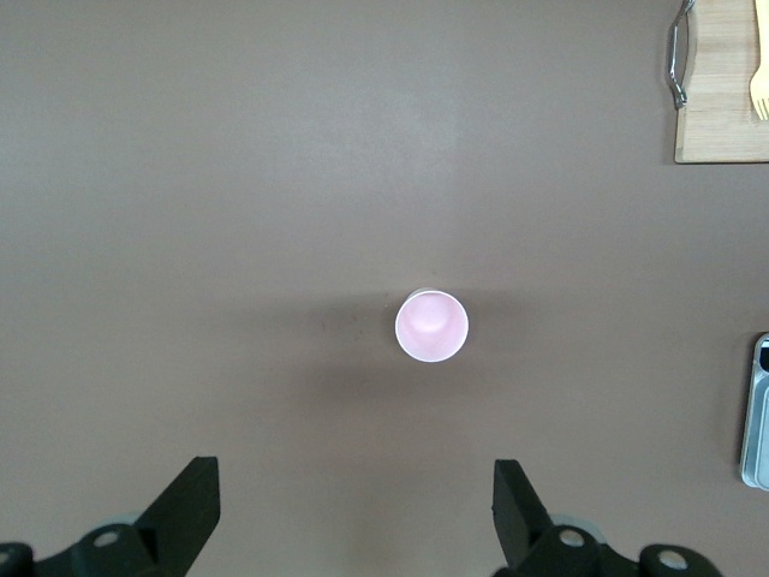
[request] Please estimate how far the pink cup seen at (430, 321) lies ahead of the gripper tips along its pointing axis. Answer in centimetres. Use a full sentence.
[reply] The forward offset of the pink cup seen at (430, 321) from the gripper's fingertips along the tool axis is 39.7 cm.
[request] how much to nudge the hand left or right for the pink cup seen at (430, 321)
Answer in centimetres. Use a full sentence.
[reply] Measured left/right from the fingertips, the pink cup seen at (430, 321) sits 6.1 cm to the right.
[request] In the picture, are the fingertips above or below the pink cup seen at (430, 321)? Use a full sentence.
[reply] The fingertips appear below the pink cup seen at (430, 321) in the picture.
